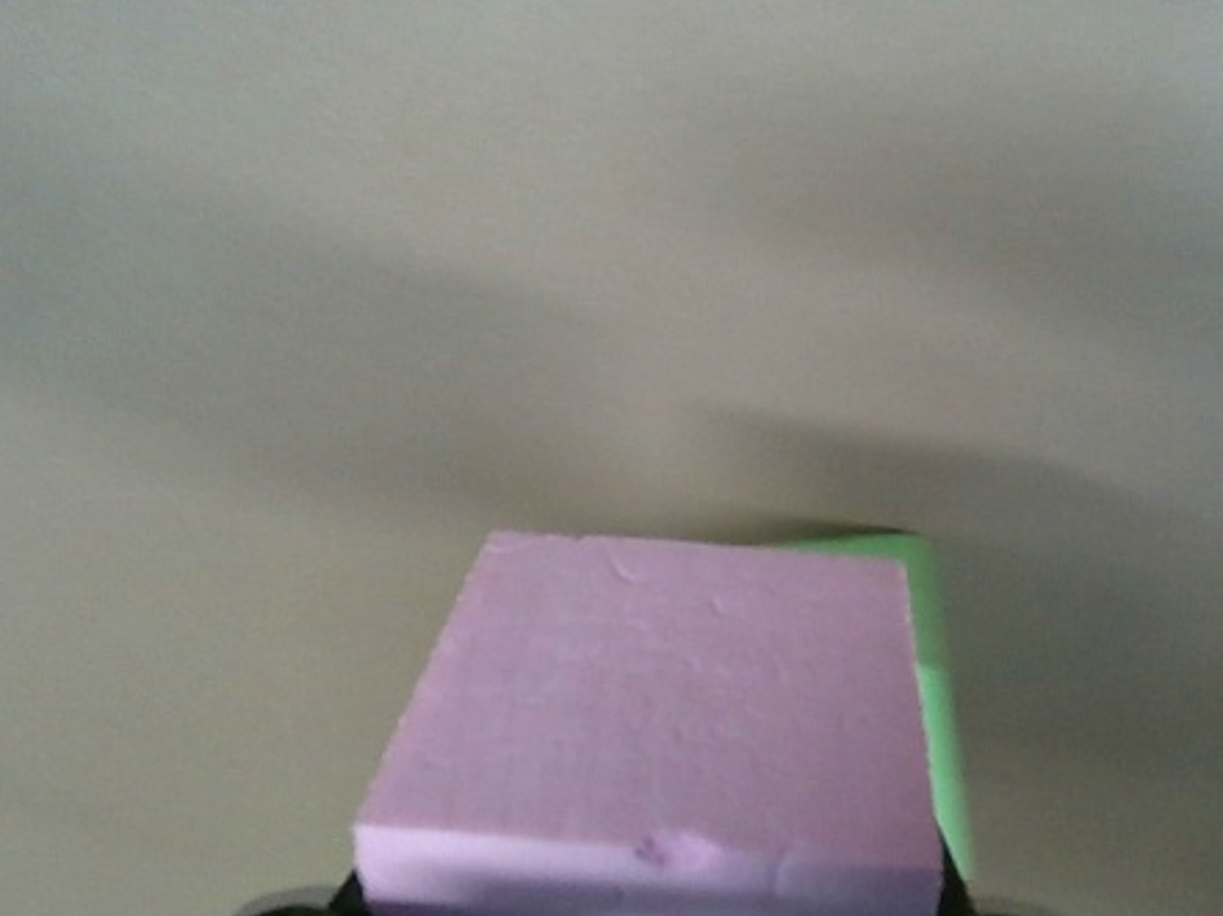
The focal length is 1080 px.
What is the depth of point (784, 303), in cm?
25.5
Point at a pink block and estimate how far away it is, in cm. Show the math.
Location: (648, 837)
Opposite edges: (358, 823), (933, 823)
Size in pixels = 933 - 358 = 575 px
Actual size: about 6.1 cm
Distance from the camera = focal length * actual size / size in pixels = 1080 * 6.1 / 575 = 11.5 cm
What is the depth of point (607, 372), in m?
0.266
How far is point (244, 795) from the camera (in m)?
0.335
